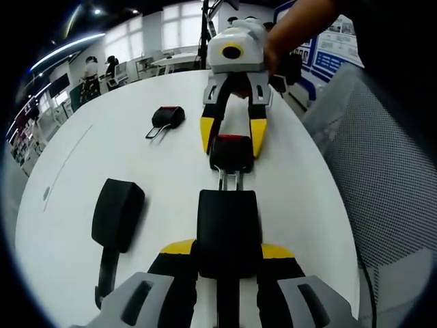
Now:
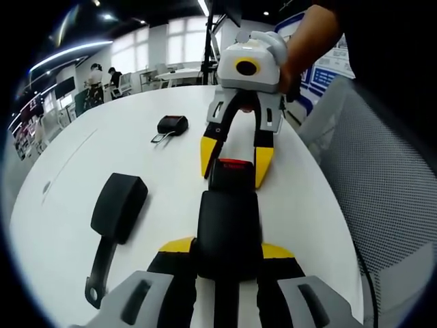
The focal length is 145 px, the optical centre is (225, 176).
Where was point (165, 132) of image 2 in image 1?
[160, 126]
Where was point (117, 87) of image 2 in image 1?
[112, 77]
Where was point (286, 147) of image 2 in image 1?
[290, 138]
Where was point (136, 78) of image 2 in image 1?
[132, 66]
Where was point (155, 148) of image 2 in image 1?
[150, 144]
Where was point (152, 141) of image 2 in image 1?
[147, 136]
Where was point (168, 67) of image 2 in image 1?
[165, 53]
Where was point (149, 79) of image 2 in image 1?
[145, 66]
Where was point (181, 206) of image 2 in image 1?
[180, 208]
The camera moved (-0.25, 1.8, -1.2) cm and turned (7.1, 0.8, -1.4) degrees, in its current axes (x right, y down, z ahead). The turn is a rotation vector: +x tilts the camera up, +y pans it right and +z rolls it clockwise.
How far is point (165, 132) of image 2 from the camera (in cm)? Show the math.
Same point in image 1: (160, 126)
Lens distortion: too large to triangulate
Depth by eye: about 24.2 cm
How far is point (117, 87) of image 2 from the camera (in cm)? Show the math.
Same point in image 1: (112, 77)
Lens distortion: too large to triangulate
Depth by eye: about 227.9 cm
